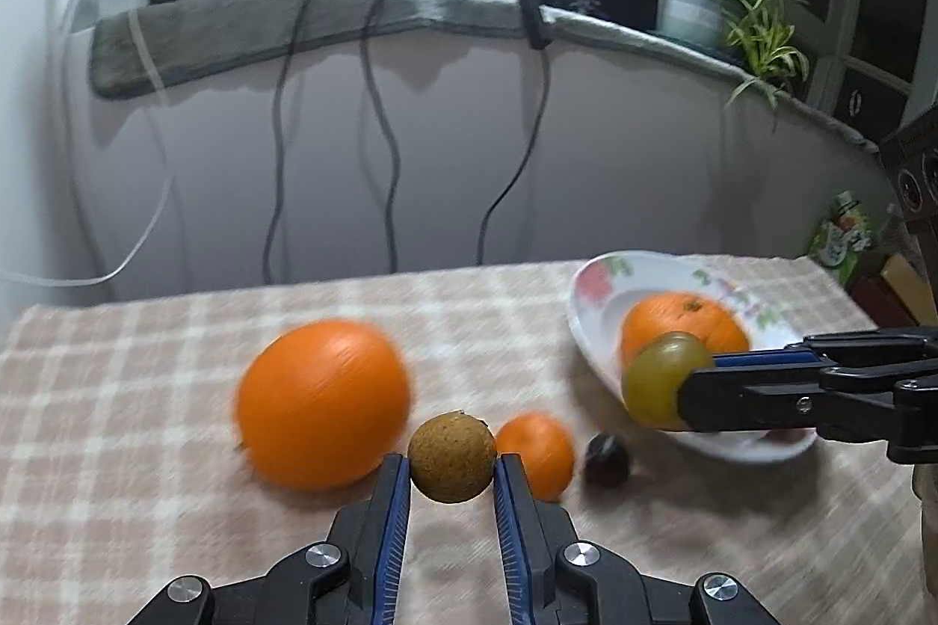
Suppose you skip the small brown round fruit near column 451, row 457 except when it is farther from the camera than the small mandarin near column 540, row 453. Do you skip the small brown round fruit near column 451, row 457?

yes

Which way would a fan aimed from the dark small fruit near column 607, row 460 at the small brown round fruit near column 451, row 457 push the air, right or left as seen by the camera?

left

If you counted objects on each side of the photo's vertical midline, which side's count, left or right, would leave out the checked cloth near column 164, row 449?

right

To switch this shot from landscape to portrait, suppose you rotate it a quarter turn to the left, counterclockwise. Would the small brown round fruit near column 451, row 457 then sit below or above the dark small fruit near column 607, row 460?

below

